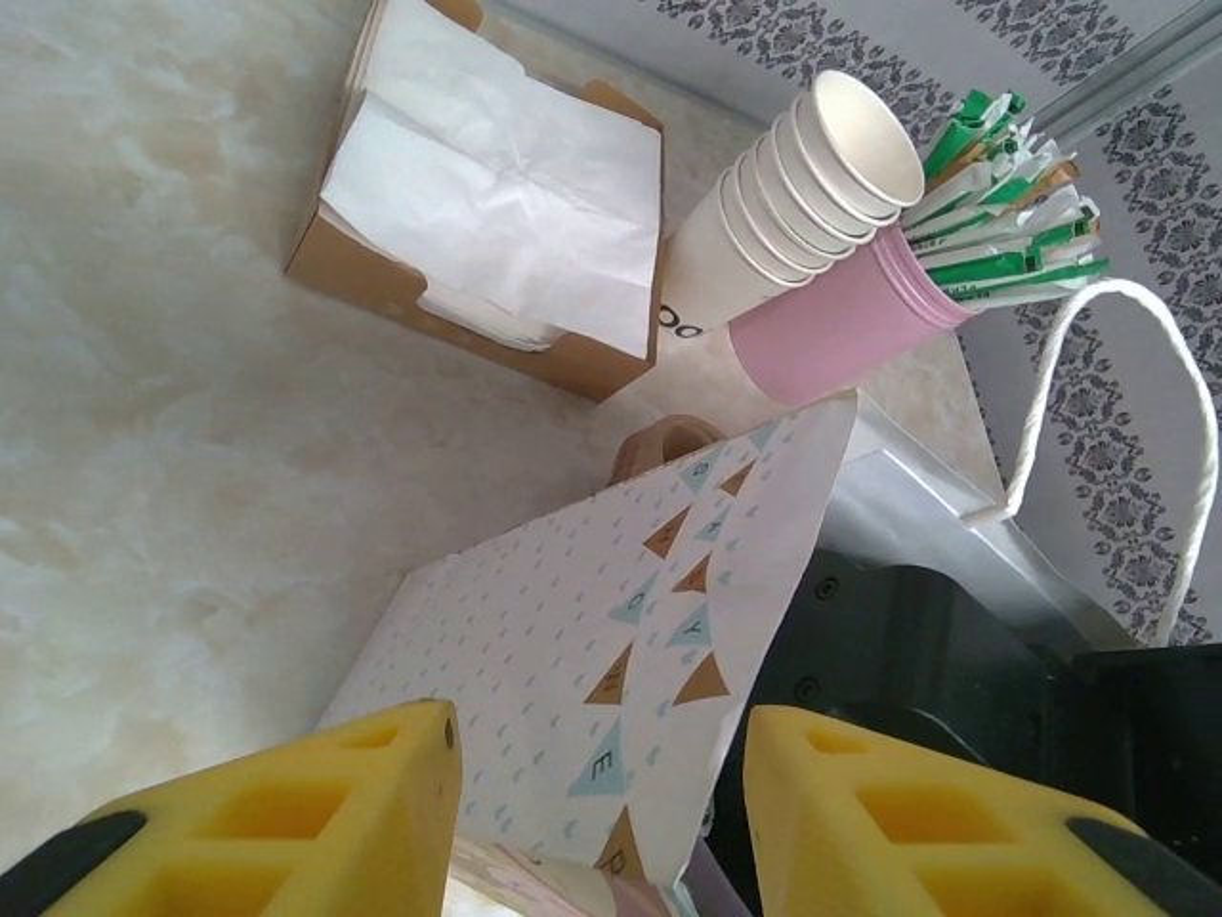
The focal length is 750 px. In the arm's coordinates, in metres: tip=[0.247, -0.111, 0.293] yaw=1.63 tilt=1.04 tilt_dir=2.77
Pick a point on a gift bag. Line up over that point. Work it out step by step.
Gift bag: pixel (611, 650)
Where the gripper would land: (200, 793)
Offset right in the image: about 0.038 m
Offset up in the image: about 0.025 m
Image right, in the arm's axes = (cos(yaw), sin(yaw)) = (cos(1.63), sin(1.63)) = (-0.059, 0.998)
Image up, in the arm's axes = (-sin(yaw), cos(yaw)) = (-0.998, -0.059)
Move = offset right * image right + offset up * image up = 0.038 * (-0.059, 0.998) + 0.025 * (-0.998, -0.059) = (-0.027, 0.036) m
Target = tip + move = (0.247, -0.111) + (-0.027, 0.036) = (0.220, -0.075) m
Distance to move = sqrt((-0.027)^2 + 0.036^2) = 0.045 m
Lined up before the move (within 0.02 m)? 0.045 >= 0.02, so no
